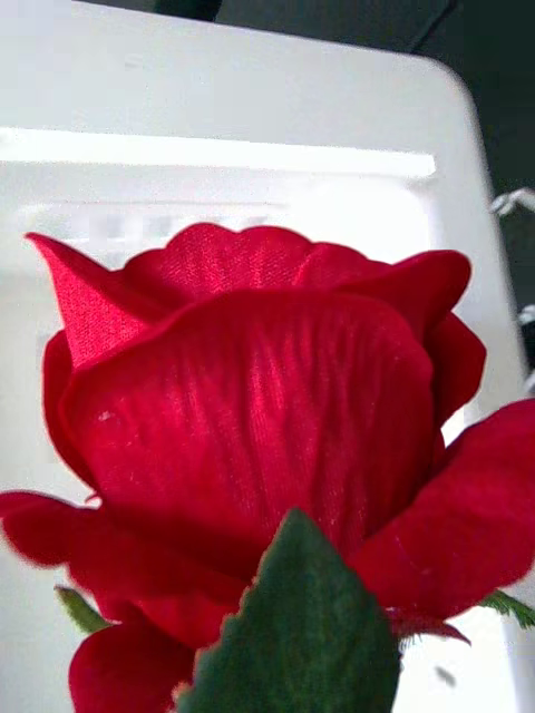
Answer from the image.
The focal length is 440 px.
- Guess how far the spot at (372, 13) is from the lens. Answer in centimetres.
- 136 cm
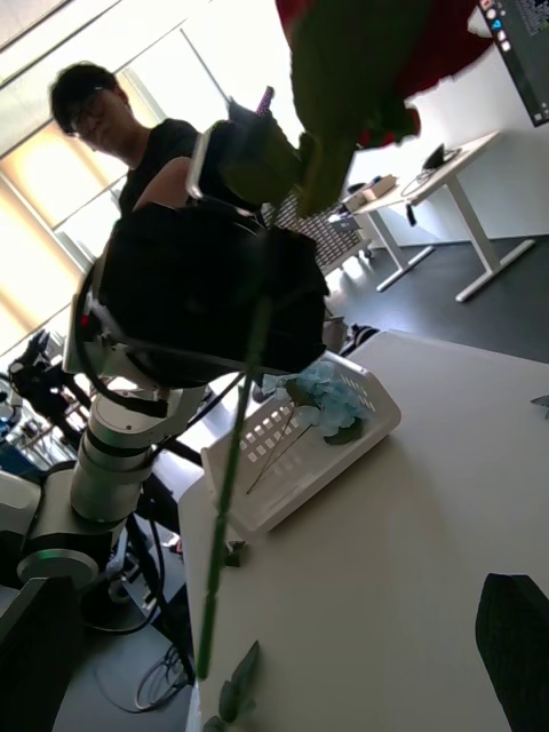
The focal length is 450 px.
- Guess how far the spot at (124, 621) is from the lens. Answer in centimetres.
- 222 cm
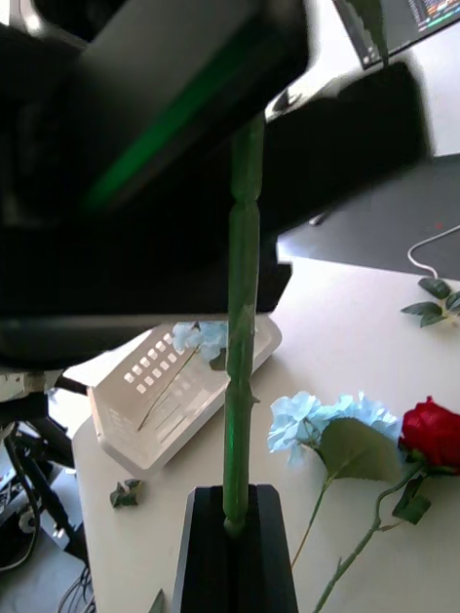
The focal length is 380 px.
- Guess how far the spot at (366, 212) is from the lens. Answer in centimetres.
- 242 cm
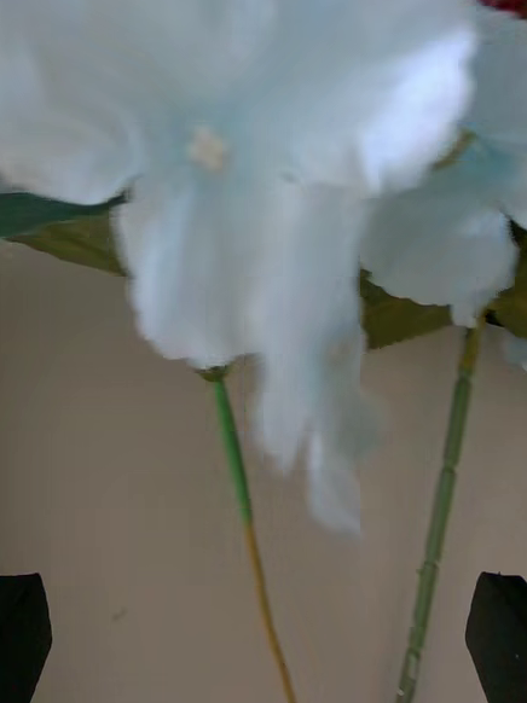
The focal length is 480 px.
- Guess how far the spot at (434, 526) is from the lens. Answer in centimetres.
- 18 cm
